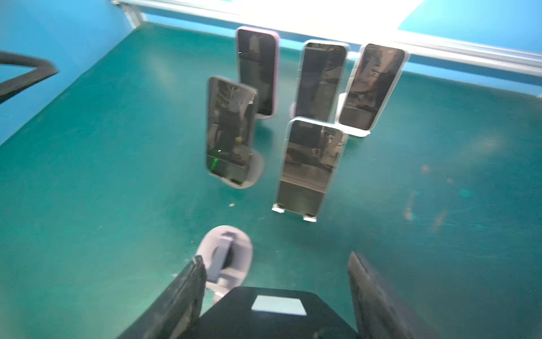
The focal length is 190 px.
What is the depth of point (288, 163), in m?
0.263
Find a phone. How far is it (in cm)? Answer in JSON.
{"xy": [257, 41], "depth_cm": 30.0}
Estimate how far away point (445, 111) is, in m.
0.441
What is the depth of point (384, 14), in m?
0.454
